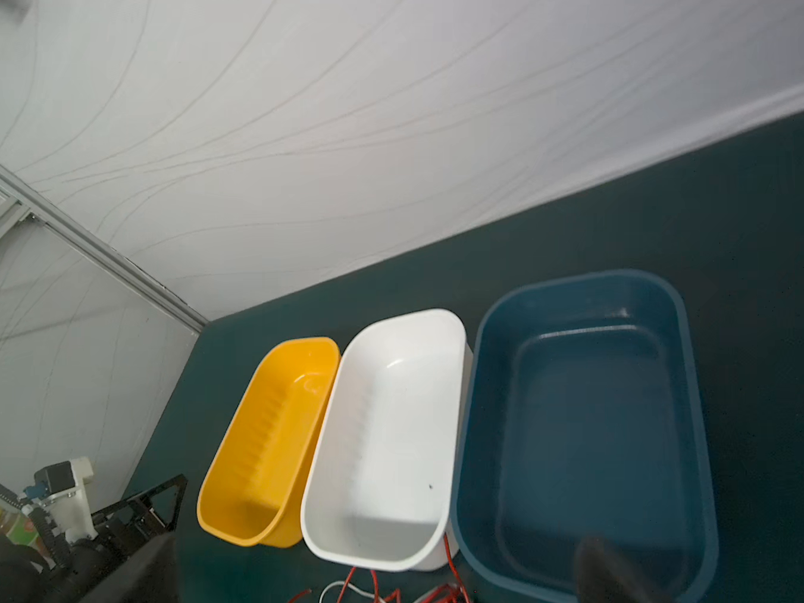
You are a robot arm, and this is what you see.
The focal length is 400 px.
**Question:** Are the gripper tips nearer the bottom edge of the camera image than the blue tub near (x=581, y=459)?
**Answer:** Yes.

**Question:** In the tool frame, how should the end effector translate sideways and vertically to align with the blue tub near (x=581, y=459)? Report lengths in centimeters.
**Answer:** In the end effector's frame, pointing the fingers straight at the blue tub near (x=581, y=459) calls for a shift of 17.3 cm to the right and 15.6 cm down.

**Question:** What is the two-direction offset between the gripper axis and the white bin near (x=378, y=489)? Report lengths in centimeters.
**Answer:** Go 0.5 cm to the right and 25.3 cm down.

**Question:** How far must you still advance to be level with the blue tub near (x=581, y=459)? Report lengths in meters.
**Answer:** 0.192 m from the fingertips.

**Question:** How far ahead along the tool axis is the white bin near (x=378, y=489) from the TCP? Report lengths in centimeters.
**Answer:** About 25.4 cm.

